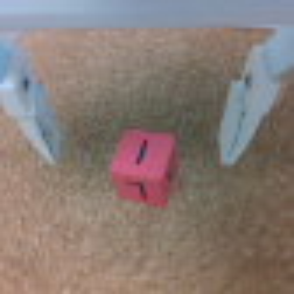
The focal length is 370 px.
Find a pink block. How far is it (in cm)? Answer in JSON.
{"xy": [141, 166], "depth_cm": 22.4}
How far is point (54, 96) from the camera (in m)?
0.323
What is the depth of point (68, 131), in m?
0.296
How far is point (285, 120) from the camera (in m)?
0.277
